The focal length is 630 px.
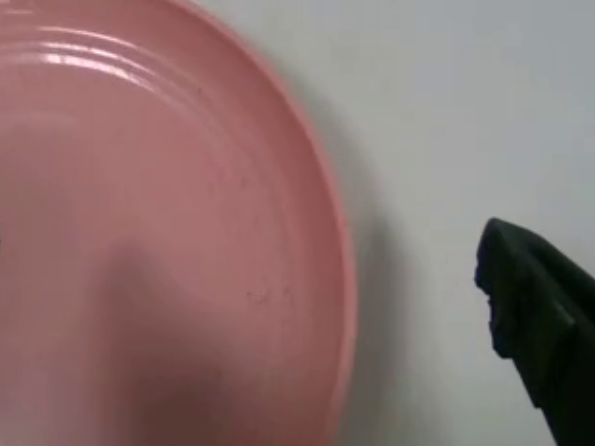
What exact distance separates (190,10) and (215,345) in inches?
3.24

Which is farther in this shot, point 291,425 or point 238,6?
point 238,6

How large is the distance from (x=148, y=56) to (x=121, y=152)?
0.026 meters

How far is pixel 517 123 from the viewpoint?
16.9 cm

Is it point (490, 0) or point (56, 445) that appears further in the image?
point (490, 0)

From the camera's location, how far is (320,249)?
14.9 centimetres

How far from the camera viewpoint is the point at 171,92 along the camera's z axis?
6.25 inches

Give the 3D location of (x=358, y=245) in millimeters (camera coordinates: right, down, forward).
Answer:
(14, 6, 156)

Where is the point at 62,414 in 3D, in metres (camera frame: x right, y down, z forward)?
(-0.056, 0.046, 0.142)

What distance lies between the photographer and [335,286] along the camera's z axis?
146 millimetres

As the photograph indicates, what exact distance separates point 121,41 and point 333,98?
0.189ft

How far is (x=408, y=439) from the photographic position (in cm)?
14.2

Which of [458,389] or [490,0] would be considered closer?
[458,389]

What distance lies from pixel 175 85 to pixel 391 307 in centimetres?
7.7

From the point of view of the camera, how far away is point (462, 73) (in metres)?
0.174

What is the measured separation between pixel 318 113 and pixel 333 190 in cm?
2.9

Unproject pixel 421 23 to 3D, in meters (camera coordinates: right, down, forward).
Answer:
(0.032, -0.054, 0.178)

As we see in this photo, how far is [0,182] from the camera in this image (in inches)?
6.13

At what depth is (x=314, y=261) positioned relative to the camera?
0.149 m

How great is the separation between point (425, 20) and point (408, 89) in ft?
0.072

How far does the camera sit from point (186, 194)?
0.506 ft
